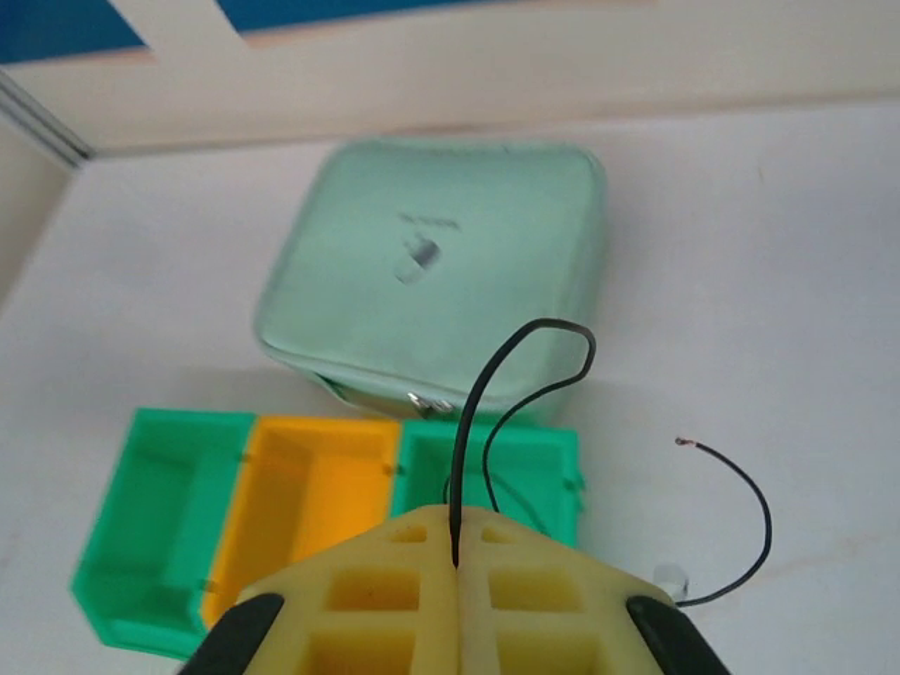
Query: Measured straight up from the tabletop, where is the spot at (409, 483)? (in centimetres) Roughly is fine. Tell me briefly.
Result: Its height is 8 cm.
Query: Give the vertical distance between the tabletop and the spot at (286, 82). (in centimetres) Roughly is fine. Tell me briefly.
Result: Its height is 7 cm.
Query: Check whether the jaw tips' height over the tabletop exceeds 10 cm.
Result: yes
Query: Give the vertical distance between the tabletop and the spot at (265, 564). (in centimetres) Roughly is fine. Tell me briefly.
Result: Its height is 4 cm.
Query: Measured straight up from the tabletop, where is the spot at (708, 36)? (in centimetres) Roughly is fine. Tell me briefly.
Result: It's 7 cm up.
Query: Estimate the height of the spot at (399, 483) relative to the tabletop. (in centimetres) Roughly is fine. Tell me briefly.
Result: Its height is 8 cm.
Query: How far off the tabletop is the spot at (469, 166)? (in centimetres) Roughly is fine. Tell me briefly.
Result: It's 9 cm up.
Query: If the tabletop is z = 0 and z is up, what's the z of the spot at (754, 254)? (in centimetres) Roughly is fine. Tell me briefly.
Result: It's 0 cm up.
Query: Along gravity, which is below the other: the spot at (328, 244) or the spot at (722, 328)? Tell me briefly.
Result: The spot at (722, 328) is lower.
